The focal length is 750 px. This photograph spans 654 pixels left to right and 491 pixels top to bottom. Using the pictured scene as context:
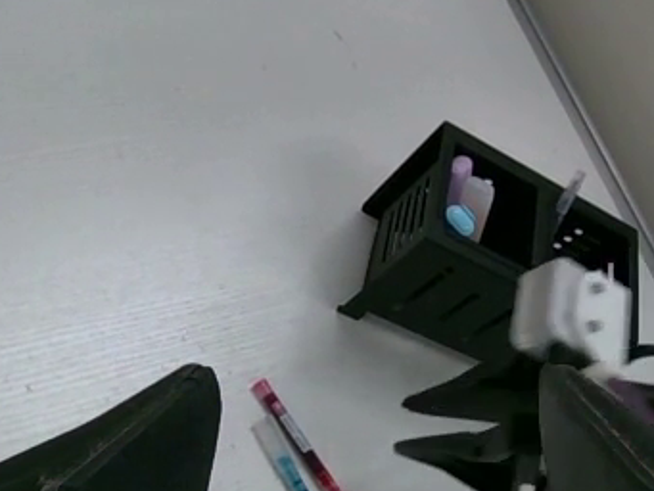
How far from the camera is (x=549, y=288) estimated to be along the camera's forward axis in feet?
1.031

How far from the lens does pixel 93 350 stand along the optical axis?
0.488m

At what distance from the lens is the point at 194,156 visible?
587 millimetres

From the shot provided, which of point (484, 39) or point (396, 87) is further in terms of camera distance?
point (484, 39)

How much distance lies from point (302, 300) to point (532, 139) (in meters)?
0.348

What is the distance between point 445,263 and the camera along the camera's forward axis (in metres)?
0.494

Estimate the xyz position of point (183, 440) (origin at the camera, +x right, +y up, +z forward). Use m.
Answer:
(-0.024, -0.032, 0.125)

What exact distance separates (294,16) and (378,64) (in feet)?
0.291

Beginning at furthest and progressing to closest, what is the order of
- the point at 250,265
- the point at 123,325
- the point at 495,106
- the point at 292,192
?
the point at 495,106, the point at 292,192, the point at 250,265, the point at 123,325

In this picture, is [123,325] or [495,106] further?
[495,106]

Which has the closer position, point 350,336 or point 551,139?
point 350,336

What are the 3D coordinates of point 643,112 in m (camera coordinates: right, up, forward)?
(0.359, 0.151, 0.828)

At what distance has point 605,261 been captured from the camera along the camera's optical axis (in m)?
0.577

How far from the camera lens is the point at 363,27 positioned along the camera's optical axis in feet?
2.410

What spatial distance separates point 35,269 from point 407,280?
24.2 cm

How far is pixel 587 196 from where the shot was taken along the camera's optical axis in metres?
0.777

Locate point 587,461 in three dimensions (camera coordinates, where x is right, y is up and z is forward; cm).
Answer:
(3.7, -3.1, 10.3)

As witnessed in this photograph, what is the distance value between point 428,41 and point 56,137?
1.280 ft

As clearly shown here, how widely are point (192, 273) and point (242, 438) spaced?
0.399 feet

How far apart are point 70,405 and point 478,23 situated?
23.11 inches

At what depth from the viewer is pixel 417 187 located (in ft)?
1.829

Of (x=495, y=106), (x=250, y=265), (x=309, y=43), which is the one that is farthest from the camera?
(x=495, y=106)

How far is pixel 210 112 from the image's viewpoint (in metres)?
0.610
